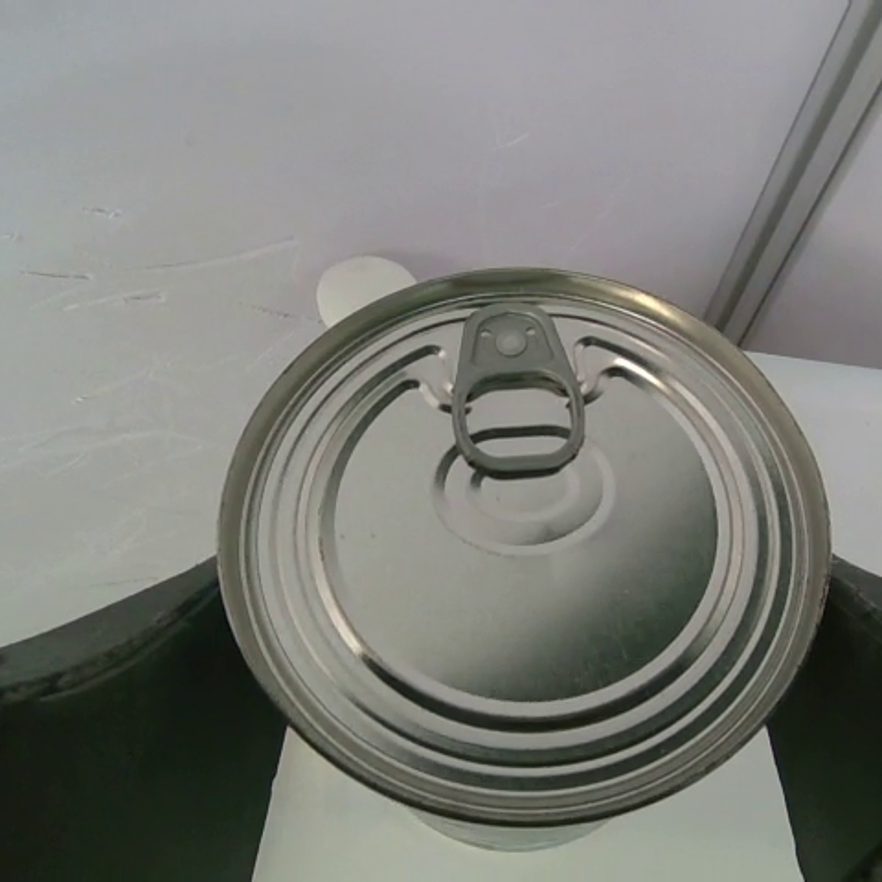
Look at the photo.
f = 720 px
(1) What's the distance to the can from the camera position? Round it.
Solution: 10 cm
(2) is the can thinner than 20 cm across
Solution: yep
